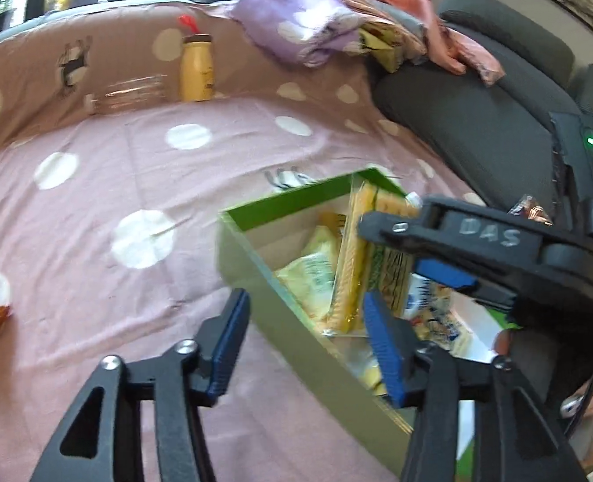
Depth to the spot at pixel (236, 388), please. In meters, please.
The camera is 0.175 meters from the spot at pixel (236, 388).

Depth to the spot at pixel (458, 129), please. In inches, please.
That's 23.1 inches.

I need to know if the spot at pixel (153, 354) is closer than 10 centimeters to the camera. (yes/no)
no

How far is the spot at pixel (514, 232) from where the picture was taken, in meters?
I'd say 0.068 meters.

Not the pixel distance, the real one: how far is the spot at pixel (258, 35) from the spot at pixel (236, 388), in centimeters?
The distance is about 58.5 centimeters.

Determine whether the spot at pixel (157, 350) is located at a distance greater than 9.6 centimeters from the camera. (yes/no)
yes

